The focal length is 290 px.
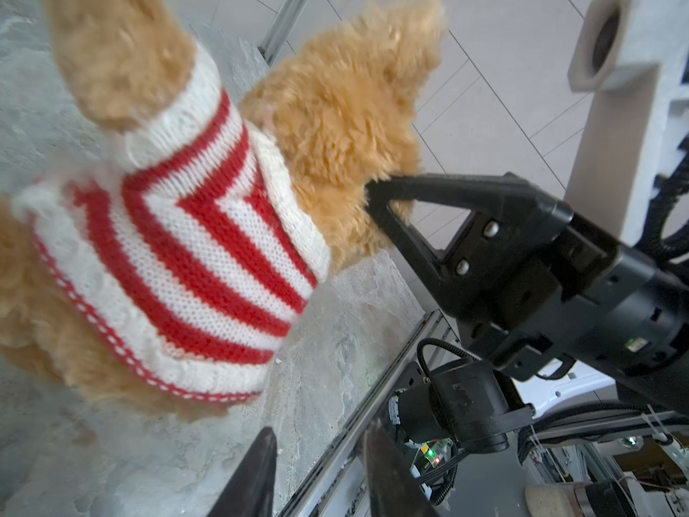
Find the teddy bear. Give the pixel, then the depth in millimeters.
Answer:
[347, 112], 129 millimeters

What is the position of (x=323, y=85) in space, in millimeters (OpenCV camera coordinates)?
(-10, -70, 129)

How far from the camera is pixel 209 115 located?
9.1 centimetres

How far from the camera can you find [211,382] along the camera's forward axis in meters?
0.098

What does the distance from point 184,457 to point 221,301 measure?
19.2cm

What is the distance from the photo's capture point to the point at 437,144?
24.17 inches

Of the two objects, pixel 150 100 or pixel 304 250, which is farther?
pixel 304 250

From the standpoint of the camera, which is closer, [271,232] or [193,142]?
[193,142]

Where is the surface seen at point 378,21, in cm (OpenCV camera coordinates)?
(1.4, -9.6, 13.3)

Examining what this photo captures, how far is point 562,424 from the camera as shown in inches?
22.64

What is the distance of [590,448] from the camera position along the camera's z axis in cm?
85.8

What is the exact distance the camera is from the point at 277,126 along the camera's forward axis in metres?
0.126

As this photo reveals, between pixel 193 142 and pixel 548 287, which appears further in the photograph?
pixel 548 287

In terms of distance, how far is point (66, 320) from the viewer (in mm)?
88

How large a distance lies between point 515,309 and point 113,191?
0.159 metres

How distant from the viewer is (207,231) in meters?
0.093

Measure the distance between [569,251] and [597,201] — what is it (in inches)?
1.13

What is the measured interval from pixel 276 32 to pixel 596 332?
2.751 ft
